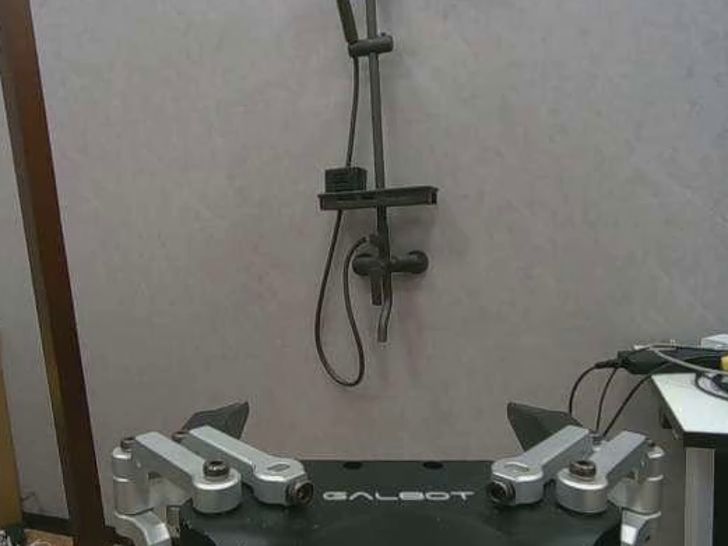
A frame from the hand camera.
- Now find how far the spot at (x=310, y=70) is from the black shower fitting located at (x=366, y=200). (in metres)
- around 0.40 metres
- Which object has the greater depth, the black shower fitting located at (x=366, y=200) or the rack located at (x=46, y=270)?
- the black shower fitting
- which is deeper the spot at (x=126, y=4) or the spot at (x=472, y=215)
- the spot at (x=126, y=4)
- Between the rack located at (x=46, y=270) and the spot at (x=126, y=4), how far is it? (in metres)
- around 1.18 metres
- Work out how far the spot at (x=106, y=243) is from the camera's viewpoint. (in metres)
- around 1.71 metres
- Give the depth of the spot at (x=310, y=70) relative to the camera. (in metres)
- around 1.43 metres
